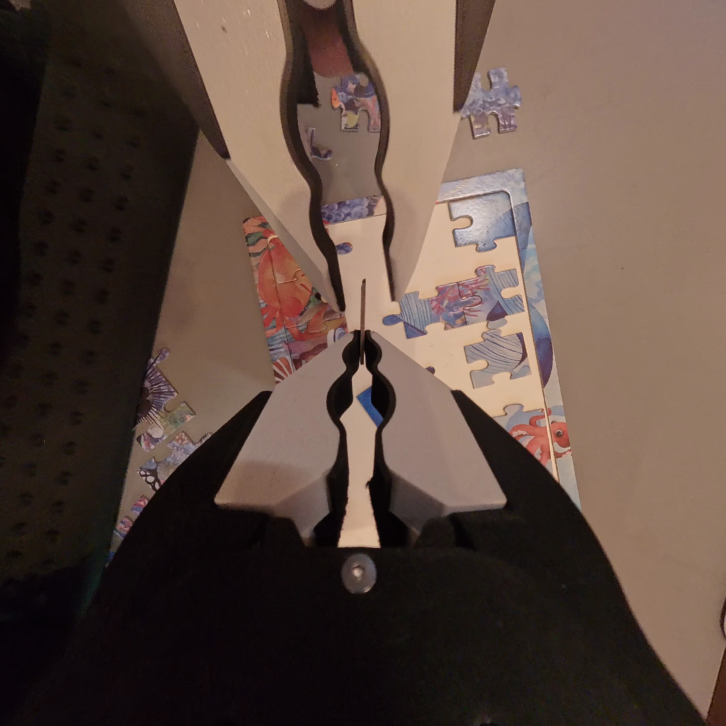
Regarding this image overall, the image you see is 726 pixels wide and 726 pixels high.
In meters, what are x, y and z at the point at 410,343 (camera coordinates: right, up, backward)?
(0.036, 0.015, -0.236)

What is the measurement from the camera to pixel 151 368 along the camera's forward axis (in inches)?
9.09

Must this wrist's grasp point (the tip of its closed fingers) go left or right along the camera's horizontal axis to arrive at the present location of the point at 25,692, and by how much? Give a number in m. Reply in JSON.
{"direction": "left", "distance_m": 0.233}

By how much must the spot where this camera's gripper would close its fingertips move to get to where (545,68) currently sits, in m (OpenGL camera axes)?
(0.138, 0.208, -0.078)

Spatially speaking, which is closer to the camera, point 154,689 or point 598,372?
point 154,689

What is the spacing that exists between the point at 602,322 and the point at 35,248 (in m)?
0.413

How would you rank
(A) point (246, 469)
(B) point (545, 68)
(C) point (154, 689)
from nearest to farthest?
(C) point (154, 689), (A) point (246, 469), (B) point (545, 68)

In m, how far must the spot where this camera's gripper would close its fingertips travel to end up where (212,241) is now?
0.158

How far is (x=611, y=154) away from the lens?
9.20 inches

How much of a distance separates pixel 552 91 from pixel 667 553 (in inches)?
14.70

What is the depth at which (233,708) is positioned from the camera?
0.037 meters

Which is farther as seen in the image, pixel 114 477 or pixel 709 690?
pixel 709 690

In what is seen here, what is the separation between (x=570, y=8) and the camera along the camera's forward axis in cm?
22.9

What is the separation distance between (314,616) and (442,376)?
206 mm

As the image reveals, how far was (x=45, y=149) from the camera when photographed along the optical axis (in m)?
0.204

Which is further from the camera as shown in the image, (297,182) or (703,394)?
(703,394)

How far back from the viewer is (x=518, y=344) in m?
0.237

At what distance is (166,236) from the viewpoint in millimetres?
222

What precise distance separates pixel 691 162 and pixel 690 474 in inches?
9.63

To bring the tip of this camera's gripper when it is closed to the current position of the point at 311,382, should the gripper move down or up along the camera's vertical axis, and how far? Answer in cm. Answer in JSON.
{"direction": "down", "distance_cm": 2.1}

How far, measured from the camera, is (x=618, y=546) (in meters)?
0.244

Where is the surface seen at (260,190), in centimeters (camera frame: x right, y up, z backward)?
(-3.3, 5.6, -9.8)

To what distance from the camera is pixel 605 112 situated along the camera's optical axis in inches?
9.15

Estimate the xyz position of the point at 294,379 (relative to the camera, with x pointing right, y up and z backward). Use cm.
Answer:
(-2.2, -0.6, -10.0)

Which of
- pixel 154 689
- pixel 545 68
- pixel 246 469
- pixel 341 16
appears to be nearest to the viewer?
pixel 154 689

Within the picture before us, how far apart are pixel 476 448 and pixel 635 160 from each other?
0.979ft

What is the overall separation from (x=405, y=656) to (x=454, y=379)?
20.9 centimetres
